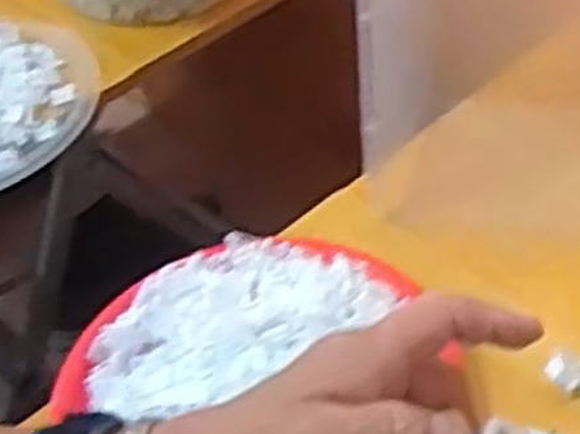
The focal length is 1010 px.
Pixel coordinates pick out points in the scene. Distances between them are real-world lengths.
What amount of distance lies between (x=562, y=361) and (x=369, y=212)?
18.4cm

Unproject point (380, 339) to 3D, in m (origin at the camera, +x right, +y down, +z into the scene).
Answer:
(0.032, 0.043, 0.356)

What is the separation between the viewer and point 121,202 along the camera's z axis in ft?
4.49

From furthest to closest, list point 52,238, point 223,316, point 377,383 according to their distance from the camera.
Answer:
point 52,238 > point 223,316 > point 377,383

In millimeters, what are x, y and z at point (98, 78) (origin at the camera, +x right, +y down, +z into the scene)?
(-153, -111, 839)

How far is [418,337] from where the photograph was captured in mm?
357

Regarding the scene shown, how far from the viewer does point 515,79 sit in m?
0.79

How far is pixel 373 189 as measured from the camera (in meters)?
0.72

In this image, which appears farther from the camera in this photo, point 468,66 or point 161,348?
point 468,66

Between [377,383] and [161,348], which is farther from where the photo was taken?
[161,348]

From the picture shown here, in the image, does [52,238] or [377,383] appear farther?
[52,238]

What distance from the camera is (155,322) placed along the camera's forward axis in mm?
626

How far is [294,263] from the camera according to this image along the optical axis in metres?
0.64

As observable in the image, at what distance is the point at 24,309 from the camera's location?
53.50 inches

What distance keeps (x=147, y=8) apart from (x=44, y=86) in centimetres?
12.0

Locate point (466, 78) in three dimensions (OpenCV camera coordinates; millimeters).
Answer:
(143, -112, 818)

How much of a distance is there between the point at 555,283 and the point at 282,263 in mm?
179

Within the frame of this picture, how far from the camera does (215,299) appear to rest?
0.62m

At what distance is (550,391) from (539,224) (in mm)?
146

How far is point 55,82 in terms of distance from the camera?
2.805 feet

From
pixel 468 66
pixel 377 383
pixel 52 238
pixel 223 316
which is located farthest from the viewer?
pixel 52 238

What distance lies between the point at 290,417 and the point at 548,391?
11.15 inches
